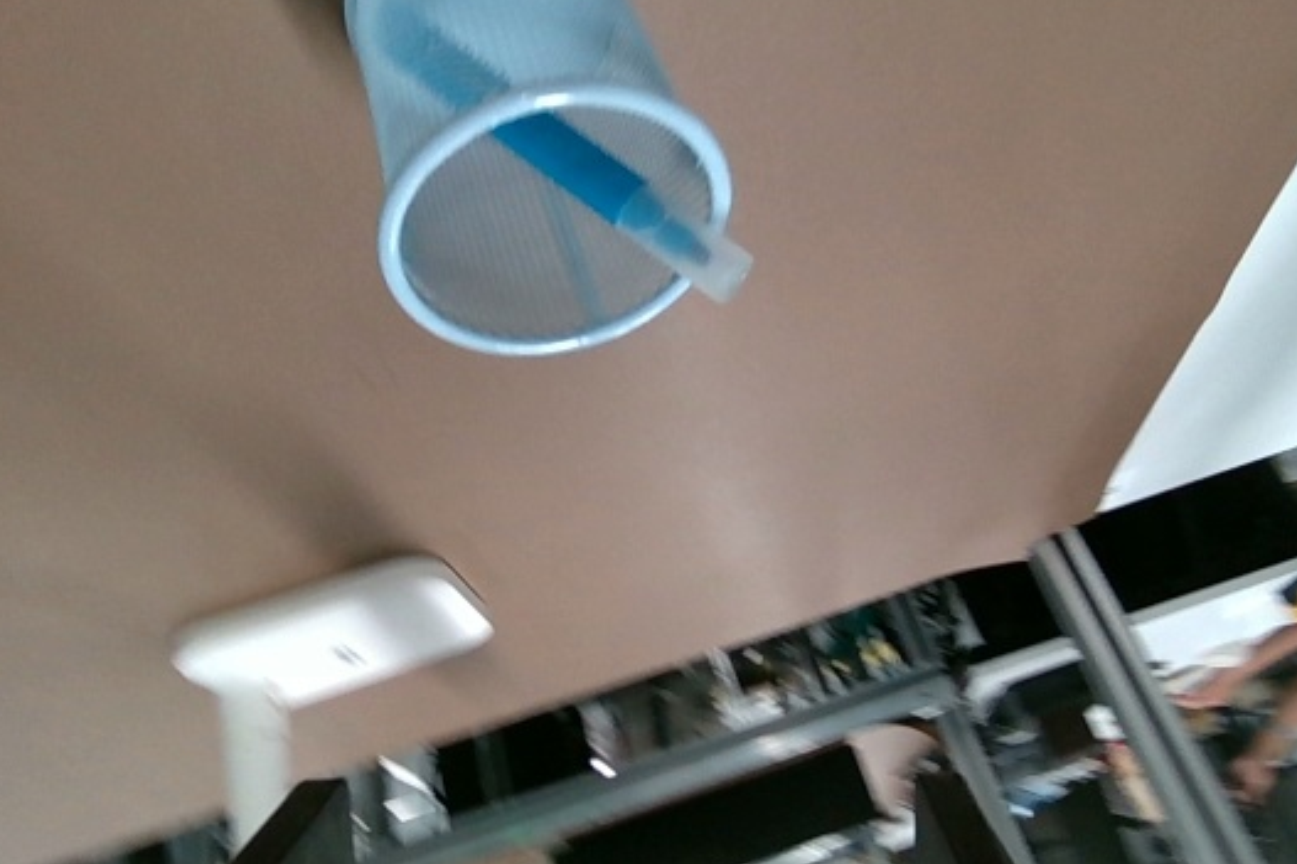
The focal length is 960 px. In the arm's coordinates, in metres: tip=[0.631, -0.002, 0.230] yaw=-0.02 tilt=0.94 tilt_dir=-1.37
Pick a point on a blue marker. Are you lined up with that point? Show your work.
Blue marker: at (550, 151)
Spot straight below the gripper: (427, 10)
Error right in the picture ≈ 0.022 m
Error up in the picture ≈ -0.002 m
Picture right, in the arm's axes = (cos(yaw), sin(yaw)) = (cos(-0.02), sin(-0.02)) = (1.000, -0.020)
Picture up, in the arm's axes = (-sin(yaw), cos(yaw)) = (0.020, 1.000)
Move = error right · picture right + error up · picture up = 0.022 · (1.000, -0.020) + (-0.002) · (0.020, 1.000) = (0.022, -0.002) m
Goal = tip + move = (0.631, -0.002) + (0.022, -0.002) = (0.653, -0.004) m
Length of the move = √(0.022² + (-0.002)²) = 0.022 m
Lined up (within 0.02 m)? 0.022 ≥ 0.02, so no
